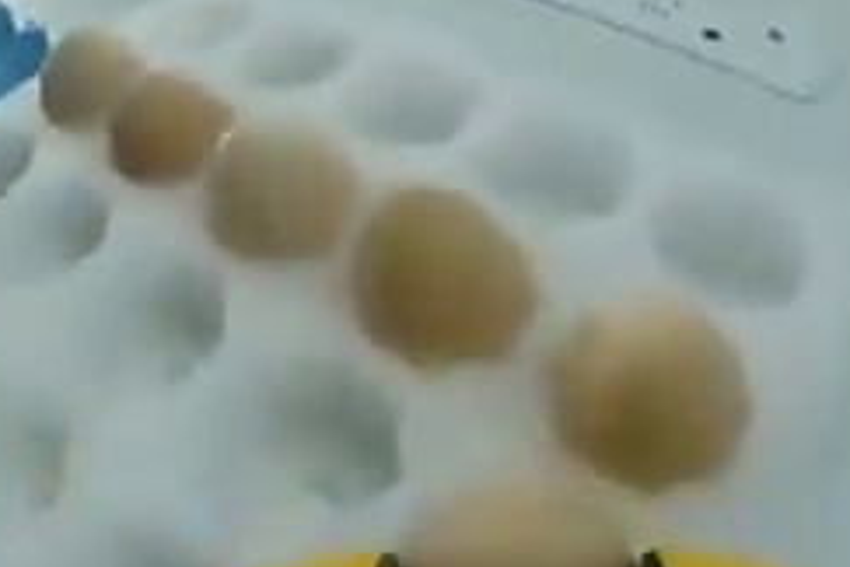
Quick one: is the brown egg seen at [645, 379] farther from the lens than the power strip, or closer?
Closer
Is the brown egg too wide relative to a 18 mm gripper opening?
Yes
